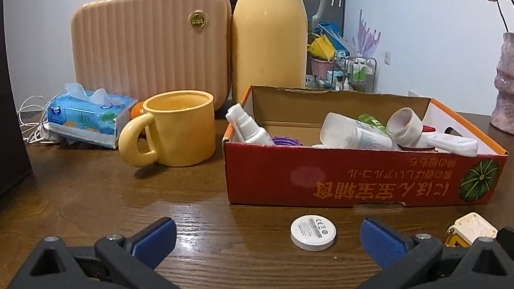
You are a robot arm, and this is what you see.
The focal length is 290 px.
If the picture were mirrored top-to-bottom, would the round white puck then sit nearer the bottom edge than the yellow thermos jug? no
If the rule is 'grab the yellow thermos jug unless it is farther from the camera than the round white puck', should the yellow thermos jug be grabbed? no
Considering only the round white puck and the yellow thermos jug, is the yellow thermos jug in the foreground or the background? the background
Would a gripper starting at the left edge of the image have more or less risk of hitting the peach ribbed case seen at (138, 46) than one at the right edge? more
